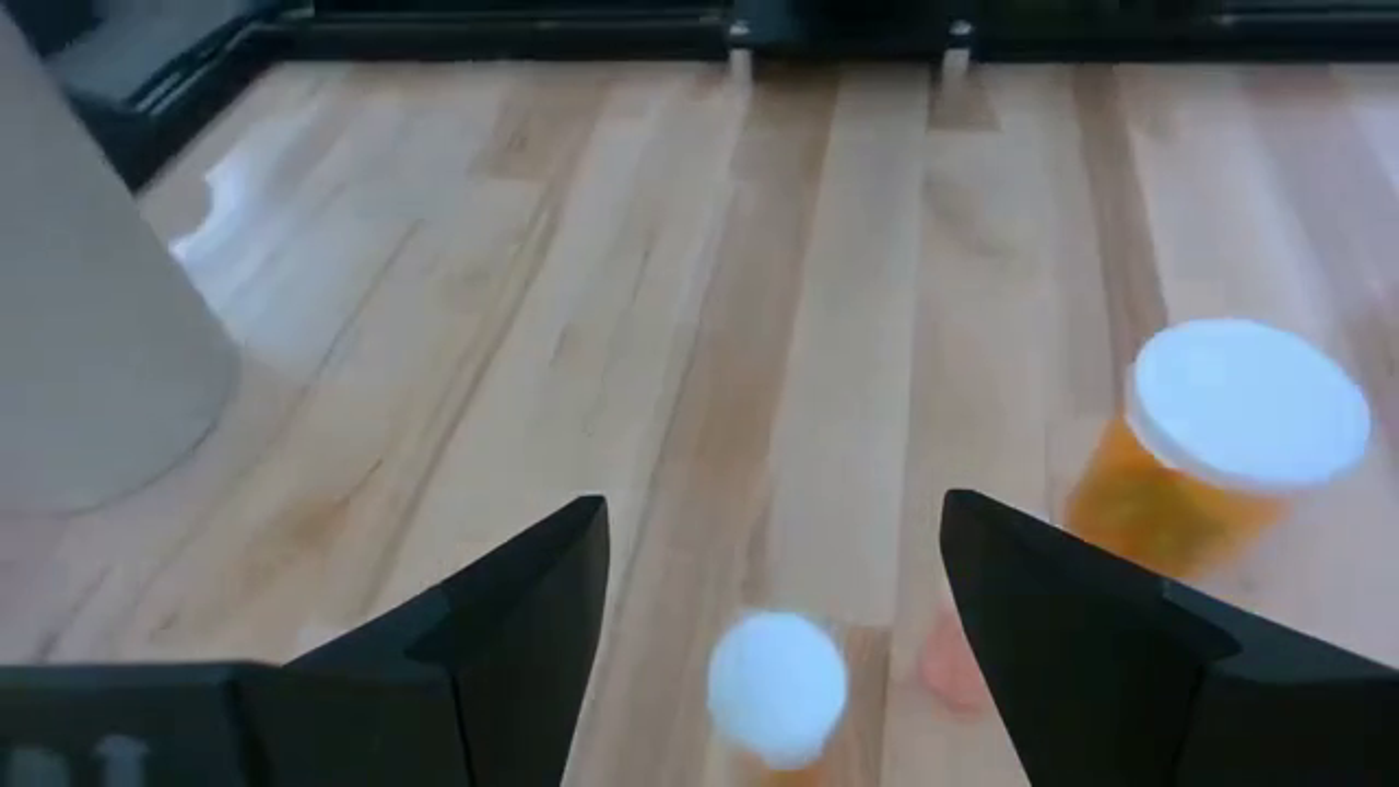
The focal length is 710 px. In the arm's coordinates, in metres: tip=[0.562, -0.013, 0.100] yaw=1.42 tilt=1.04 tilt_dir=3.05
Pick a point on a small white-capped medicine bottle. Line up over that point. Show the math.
Small white-capped medicine bottle: at (779, 687)
Going straight down, the gripper lands at: (778, 633)
Error right in the image: about 0.000 m
Error up in the image: about -0.011 m
Image right, in the arm's axes = (cos(yaw), sin(yaw)) = (cos(1.42), sin(1.42)) = (0.150, 0.989)
Image up, in the arm's axes = (-sin(yaw), cos(yaw)) = (-0.989, 0.150)
Move = error right * image right + error up * image up = 0.000 * (0.150, 0.989) + (-0.011) * (-0.989, 0.150) = (0.011, -0.002) m
Target = tip + move = (0.562, -0.013) + (0.011, -0.002) = (0.573, -0.015) m
Distance to move = sqrt(0.011^2 + (-0.002)^2) = 0.011 m
Lined up before moving (within 0.02 m)? 0.011 < 0.02, so yes
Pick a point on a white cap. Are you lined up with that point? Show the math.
White cap: at (1231, 433)
Going straight down, the gripper lands at: (778, 633)
Error right in the image: about 0.104 m
Error up in the image: about 0.039 m
Image right, in the arm's axes = (cos(yaw), sin(yaw)) = (cos(1.42), sin(1.42)) = (0.150, 0.989)
Image up, in the arm's axes = (-sin(yaw), cos(yaw)) = (-0.989, 0.150)
Move = error right * image right + error up * image up = 0.104 * (0.150, 0.989) + 0.039 * (-0.989, 0.150) = (-0.023, 0.109) m
Target = tip + move = (0.562, -0.013) + (-0.023, 0.109) = (0.539, 0.096) m
Distance to move = sqrt((-0.023)^2 + 0.109^2) = 0.111 m
Lined up (within 0.02 m)? 0.111 >= 0.02, so no
